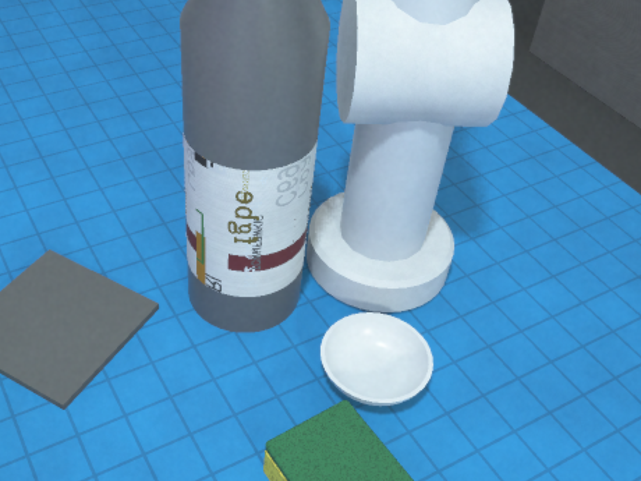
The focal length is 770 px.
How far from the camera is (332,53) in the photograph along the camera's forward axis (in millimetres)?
887

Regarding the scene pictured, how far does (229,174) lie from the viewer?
18.75 inches

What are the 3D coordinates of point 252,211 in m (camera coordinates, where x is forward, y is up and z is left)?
(0.496, 0.019, 0.044)

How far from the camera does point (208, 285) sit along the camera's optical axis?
554 millimetres

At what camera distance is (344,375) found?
0.554m

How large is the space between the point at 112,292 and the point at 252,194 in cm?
16.9

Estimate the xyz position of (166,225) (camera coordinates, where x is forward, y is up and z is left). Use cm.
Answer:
(65.5, 1.3, 13.2)

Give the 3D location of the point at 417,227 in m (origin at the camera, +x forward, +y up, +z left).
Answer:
(0.584, 0.010, -0.072)

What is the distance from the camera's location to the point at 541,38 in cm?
220.7

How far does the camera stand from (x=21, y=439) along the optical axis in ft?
1.627

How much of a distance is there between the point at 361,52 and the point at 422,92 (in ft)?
0.153

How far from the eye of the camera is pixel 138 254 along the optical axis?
0.627m

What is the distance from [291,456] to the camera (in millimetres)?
471

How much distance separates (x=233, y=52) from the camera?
419 millimetres
